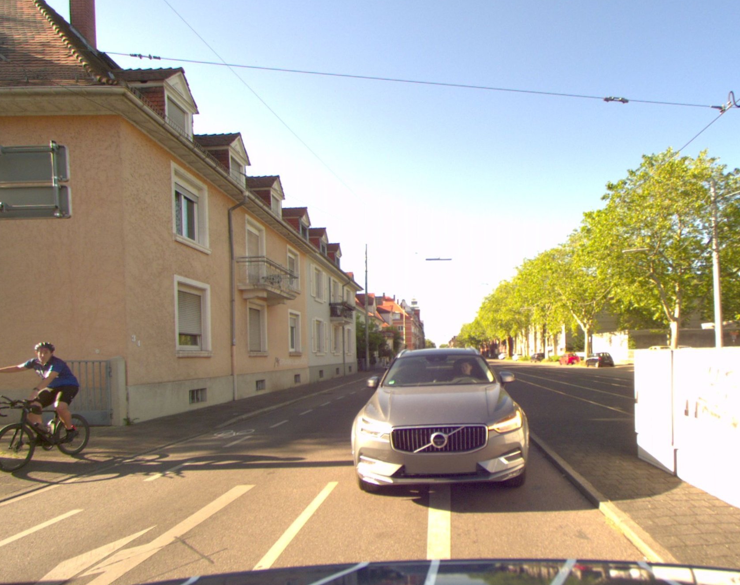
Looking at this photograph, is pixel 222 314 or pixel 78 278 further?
pixel 222 314

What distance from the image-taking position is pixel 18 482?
20.4 feet

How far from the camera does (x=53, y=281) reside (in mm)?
10713

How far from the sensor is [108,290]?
34.4ft

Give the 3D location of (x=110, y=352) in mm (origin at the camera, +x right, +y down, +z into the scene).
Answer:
(-5851, 1480, 10300)

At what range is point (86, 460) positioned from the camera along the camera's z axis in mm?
7472

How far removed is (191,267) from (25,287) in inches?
141

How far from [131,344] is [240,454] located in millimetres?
4727

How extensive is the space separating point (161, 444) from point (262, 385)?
848 cm

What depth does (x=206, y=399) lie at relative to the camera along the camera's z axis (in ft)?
42.7

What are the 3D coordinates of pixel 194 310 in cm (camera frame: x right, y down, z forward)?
(-519, 66, 1340)

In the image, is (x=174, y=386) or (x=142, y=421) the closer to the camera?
(x=142, y=421)

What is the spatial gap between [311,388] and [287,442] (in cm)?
1237

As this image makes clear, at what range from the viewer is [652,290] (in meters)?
30.1

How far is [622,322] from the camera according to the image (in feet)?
194

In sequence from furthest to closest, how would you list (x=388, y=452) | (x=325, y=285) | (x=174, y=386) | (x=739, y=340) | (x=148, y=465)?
1. (x=739, y=340)
2. (x=325, y=285)
3. (x=174, y=386)
4. (x=148, y=465)
5. (x=388, y=452)

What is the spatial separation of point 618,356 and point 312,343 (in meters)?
36.6

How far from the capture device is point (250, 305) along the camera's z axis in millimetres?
16956

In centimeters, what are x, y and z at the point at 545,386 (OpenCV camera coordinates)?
(761, 397, 1593)

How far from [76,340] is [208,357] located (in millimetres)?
3427

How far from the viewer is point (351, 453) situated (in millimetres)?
3885

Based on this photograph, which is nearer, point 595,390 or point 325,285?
point 595,390

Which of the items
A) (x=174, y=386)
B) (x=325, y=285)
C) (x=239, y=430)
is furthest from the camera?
(x=325, y=285)
